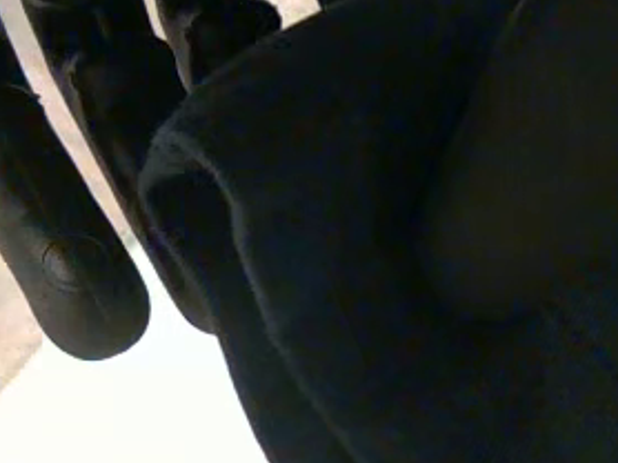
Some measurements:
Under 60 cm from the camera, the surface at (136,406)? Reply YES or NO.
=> YES
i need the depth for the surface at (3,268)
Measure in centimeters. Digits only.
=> 65.8
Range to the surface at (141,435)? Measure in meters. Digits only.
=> 0.450
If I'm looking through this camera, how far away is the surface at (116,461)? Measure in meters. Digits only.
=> 0.447
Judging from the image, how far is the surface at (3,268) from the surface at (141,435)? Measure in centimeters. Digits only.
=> 26.3
